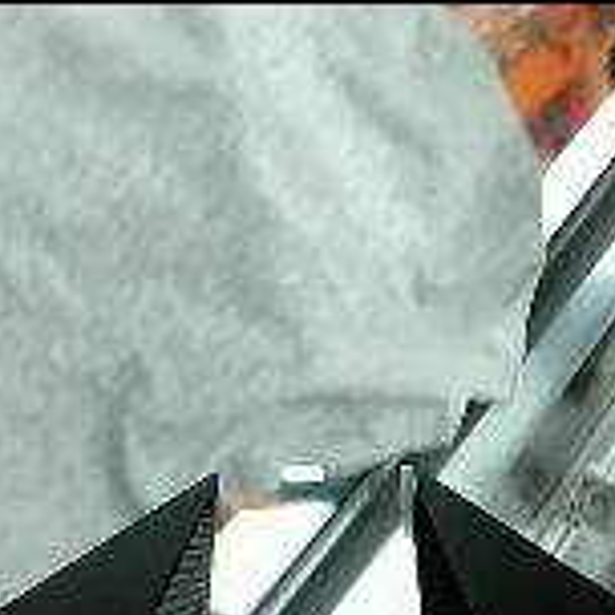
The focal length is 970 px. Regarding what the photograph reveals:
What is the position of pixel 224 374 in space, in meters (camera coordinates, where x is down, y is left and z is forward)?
(0.029, 0.036, 0.426)

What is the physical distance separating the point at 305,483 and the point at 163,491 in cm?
9.6

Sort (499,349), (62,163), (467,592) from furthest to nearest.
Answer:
1. (499,349)
2. (62,163)
3. (467,592)

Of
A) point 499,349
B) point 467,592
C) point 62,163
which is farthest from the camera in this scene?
point 499,349

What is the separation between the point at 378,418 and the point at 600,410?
0.197m

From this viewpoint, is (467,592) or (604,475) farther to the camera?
(604,475)

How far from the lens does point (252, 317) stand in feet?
1.428

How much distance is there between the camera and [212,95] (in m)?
0.414

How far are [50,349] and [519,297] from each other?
0.308m

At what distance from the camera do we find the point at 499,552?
13.4 centimetres

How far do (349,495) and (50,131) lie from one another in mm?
249

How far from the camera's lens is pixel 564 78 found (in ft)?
1.939

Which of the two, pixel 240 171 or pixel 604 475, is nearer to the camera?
pixel 240 171

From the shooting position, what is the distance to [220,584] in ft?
1.508

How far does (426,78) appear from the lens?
50.1 centimetres

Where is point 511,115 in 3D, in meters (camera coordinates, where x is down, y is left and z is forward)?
(-0.108, -0.115, 0.551)

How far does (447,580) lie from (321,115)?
0.340 metres

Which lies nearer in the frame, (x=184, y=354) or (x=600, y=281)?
(x=184, y=354)

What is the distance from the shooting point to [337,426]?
49.0cm

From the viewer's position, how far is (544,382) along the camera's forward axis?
1.945 ft

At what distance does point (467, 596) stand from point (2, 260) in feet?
0.876

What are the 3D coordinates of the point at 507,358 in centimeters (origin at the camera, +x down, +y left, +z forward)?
(3.0, -11.8, 57.4)

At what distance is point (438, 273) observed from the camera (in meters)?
0.528
